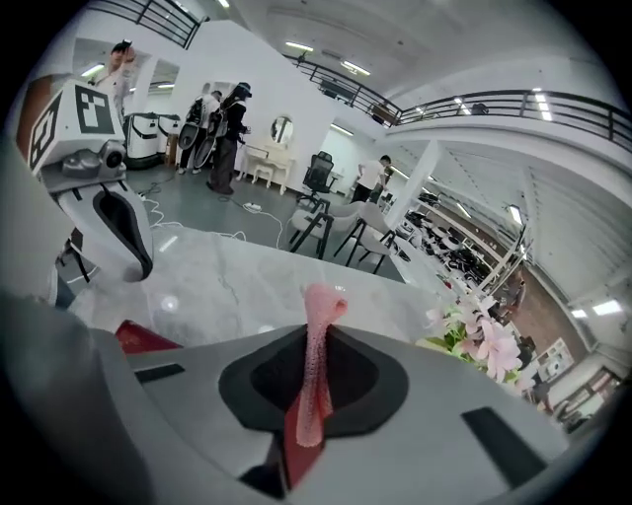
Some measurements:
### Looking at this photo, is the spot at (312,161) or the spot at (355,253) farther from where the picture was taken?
the spot at (312,161)

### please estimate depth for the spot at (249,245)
0.32 m

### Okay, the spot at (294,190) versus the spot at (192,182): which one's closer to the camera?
the spot at (192,182)

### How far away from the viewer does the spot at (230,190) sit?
2.14 m

